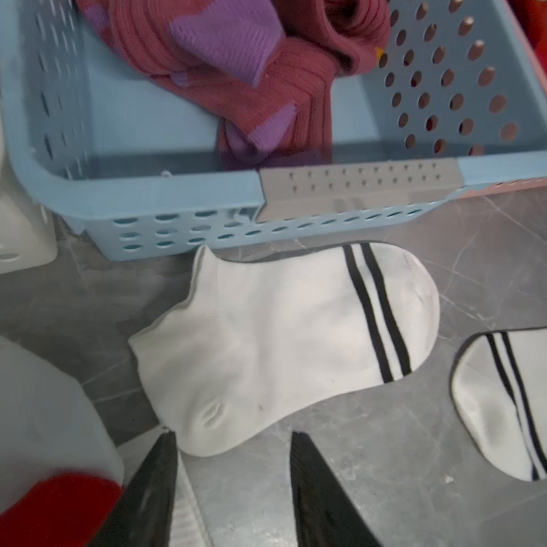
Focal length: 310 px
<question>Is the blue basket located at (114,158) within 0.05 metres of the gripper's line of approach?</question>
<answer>nope</answer>
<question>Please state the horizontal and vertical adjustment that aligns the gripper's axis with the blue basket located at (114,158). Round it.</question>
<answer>left 0.07 metres, up 0.07 metres</answer>
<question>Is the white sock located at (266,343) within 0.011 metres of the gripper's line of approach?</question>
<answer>nope</answer>
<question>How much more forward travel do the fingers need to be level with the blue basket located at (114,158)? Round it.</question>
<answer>0.12 metres</answer>
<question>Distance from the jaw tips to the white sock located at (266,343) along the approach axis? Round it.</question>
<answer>0.07 metres</answer>
